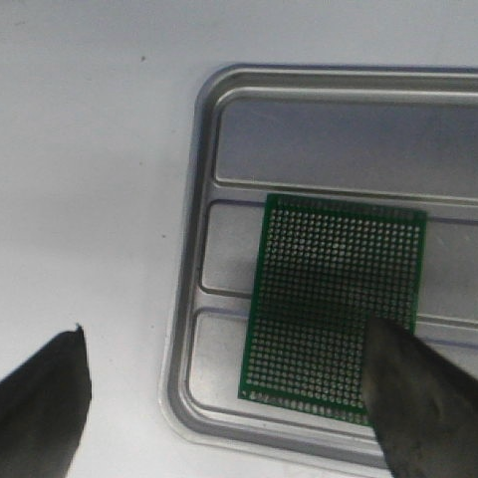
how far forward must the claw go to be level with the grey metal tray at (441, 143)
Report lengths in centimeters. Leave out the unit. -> 9.1
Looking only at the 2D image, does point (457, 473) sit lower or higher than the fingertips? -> lower
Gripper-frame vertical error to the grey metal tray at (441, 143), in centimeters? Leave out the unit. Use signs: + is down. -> -3.4
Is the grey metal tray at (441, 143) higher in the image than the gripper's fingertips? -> yes
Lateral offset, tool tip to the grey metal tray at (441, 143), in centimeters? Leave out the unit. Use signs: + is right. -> 8.3
